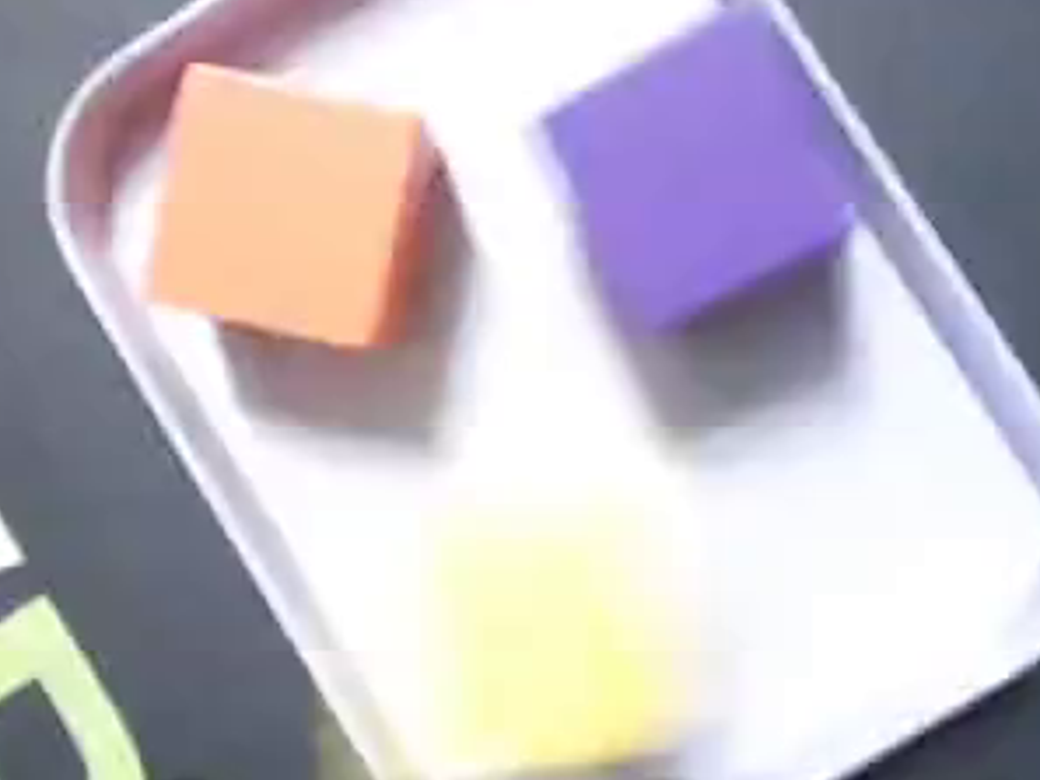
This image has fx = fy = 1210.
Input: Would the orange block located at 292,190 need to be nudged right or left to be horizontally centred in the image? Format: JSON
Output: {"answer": "right"}
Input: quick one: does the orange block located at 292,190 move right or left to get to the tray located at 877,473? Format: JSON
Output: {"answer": "right"}
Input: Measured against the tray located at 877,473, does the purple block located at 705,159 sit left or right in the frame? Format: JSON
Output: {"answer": "left"}
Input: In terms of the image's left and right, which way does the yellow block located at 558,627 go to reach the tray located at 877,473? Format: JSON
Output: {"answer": "right"}
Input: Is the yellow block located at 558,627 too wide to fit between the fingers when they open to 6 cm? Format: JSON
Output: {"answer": false}
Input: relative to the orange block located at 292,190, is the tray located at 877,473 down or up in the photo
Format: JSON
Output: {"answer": "down"}
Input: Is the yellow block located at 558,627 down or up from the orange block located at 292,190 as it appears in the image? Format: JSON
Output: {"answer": "down"}
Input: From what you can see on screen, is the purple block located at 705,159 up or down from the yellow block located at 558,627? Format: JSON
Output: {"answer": "up"}
